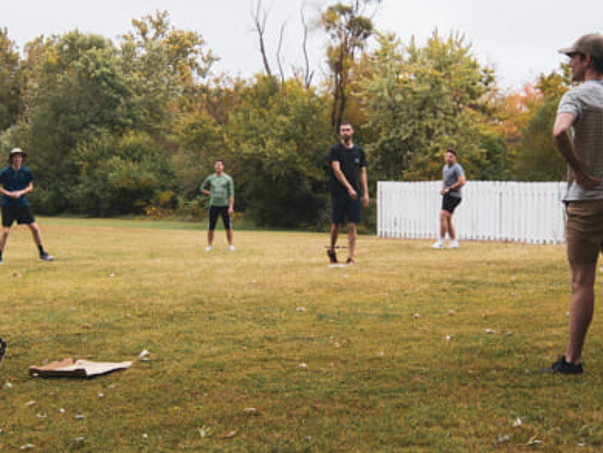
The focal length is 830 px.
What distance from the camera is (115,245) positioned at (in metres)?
19.7

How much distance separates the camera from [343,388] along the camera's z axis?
17.5 ft

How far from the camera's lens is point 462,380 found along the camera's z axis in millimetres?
5463

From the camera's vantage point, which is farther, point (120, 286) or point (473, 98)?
point (473, 98)

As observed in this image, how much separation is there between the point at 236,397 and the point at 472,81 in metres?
30.9

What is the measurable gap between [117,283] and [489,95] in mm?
47335

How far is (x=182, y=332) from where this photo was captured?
24.5 ft

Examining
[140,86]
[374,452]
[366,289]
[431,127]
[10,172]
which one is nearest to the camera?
[374,452]

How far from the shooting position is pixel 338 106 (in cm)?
4164

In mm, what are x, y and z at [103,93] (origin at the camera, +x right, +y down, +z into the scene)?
(-12541, -8383, 52046)

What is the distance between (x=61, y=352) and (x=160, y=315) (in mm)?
1775

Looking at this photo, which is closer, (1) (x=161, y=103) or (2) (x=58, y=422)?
(2) (x=58, y=422)

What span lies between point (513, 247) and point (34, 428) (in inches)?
514

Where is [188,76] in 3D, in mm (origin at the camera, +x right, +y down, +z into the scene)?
(-10562, -13969, 76788)

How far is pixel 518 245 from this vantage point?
679 inches

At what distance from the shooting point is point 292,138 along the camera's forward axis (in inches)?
1348

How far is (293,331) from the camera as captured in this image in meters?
7.40

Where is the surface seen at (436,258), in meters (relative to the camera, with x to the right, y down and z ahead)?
(2.27, 0.53, 13.93)

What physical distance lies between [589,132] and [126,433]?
11.1ft

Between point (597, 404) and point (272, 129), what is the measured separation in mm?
29822

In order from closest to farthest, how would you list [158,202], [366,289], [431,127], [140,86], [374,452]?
1. [374,452]
2. [366,289]
3. [431,127]
4. [158,202]
5. [140,86]

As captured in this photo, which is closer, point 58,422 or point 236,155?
point 58,422

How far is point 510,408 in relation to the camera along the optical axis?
4768 mm
